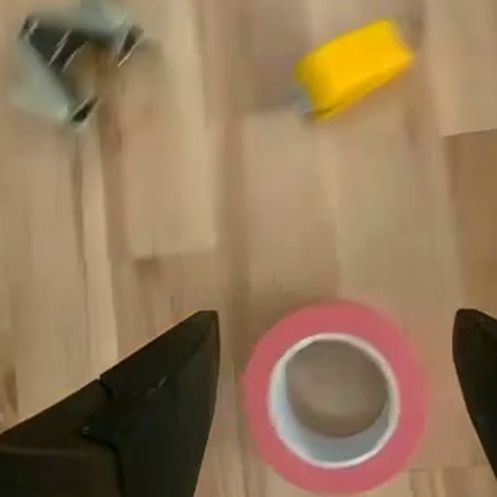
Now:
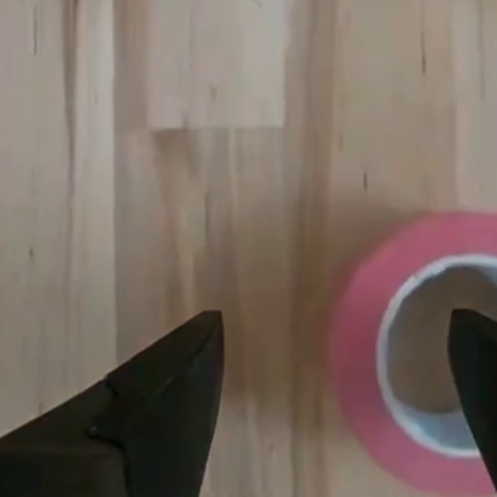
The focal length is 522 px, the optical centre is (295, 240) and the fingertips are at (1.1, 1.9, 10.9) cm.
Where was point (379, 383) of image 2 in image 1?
[272, 420]
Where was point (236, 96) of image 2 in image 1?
[183, 231]
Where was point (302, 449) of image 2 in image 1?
[248, 465]
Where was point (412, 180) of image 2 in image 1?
[306, 278]
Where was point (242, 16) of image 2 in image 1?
[183, 176]
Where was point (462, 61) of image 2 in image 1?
[333, 192]
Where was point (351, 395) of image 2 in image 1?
[257, 427]
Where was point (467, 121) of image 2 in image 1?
[340, 233]
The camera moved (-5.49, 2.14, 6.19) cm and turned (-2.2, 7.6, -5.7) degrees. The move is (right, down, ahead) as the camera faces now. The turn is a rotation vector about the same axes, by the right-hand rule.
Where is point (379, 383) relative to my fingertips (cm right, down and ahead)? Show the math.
In image 1: (272, 420)
Lens distortion: small
Without the rotation = (272, 420) rotated by (2.2, -7.6, 5.7) degrees = (186, 394)
Disparity in x = 186 - 379 = -193 px
Pixels from centre = 186 - 295 = -109 px
Depth = (focal length * move right - pixels from centre * move ahead) / disparity = (522 * (-5.49) - (-109) * 6.19) / (-193) = (-2865.78 - (-674.71)) / (-193) = -2191.07 / (-193) = 11.4 cm
Right of the camera = (x - centre x) * depth / focal length = (379 - 295) * 11.4 / 522 = 1.8 cm
Down from the camera = (y - centre y) * depth / focal length = (383 - 240) * 11.4 / 522 = 3.1 cm
Offset = (right, down, depth) - fingertips = (1.8, 3.1, 11.4) - (1.1, 1.9, 10.9) = (0.7, 1.2, 0.5) cm
Between the fingers? maybe
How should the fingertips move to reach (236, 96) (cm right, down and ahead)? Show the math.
In image 1: (183, 231)
Lens distortion: small
Without the rotation = (183, 231) rotated by (2.2, -7.6, 5.7) degrees = (110, 195)
Disparity in x = 110 - 236 = -126 px
Pixels from centre = 110 - 295 = -185 px
Depth = (focal length * move right - pixels from centre * move ahead) / disparity = (522 * (-5.49) - (-185) * 6.19) / (-126) = (-2865.78 - (-1145.15)) / (-126) = -1720.63 / (-126) = 13.7 cm
Right of the camera = (x - centre x) * depth / focal length = (236 - 295) * 13.7 / 522 = -1.5 cm
Down from the camera = (y - centre y) * depth / focal length = (96 - 240) * 13.7 / 522 = -3.8 cm
Offset = (right, down, depth) - fingertips = (-1.5, -3.8, 13.7) - (1.1, 1.9, 10.9) = (-2.6, -5.7, 2.8) cm
Between the fingers? no
